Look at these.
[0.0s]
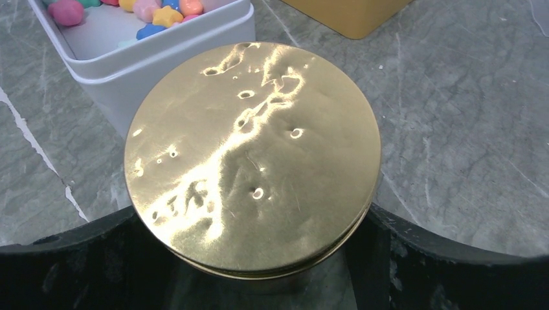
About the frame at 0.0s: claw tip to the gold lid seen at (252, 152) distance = 2.6 in.
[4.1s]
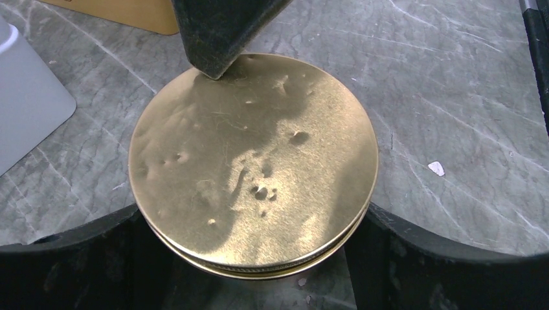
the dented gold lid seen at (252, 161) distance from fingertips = 2.5 in.
